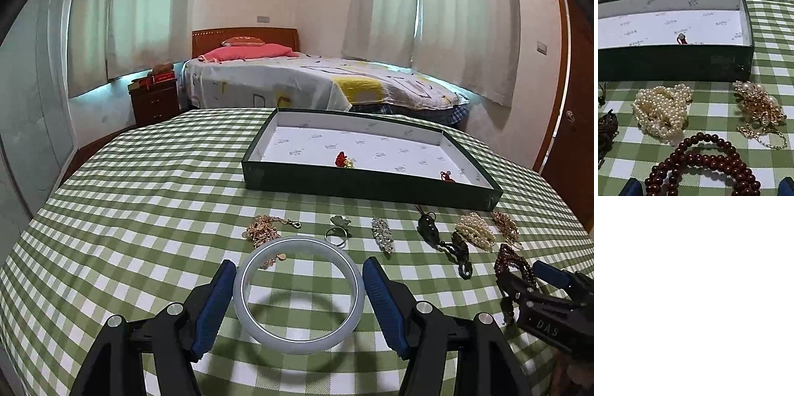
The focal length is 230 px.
1. Is the separation between the point at 752,72 and the camera under 120 mm?
no
2. How far is the point at 630,90 from me, looking through this camera? Measure in mm. Leave out the unit.
197
3. How far is the point at 765,175 from me, looking through this camera? Measure in mm. Leave out the unit.
123
4. Distance between the point at 742,155 and the point at 759,194 please
Measure in mm. Leave out the unit.
32
5. I want to know how far the point at 765,175 is from the point at 649,150. Measure in mm. Leave out the unit.
76
6. What's the range from the camera to the point at 780,149? Measure in mm. Leave out the unit.
137
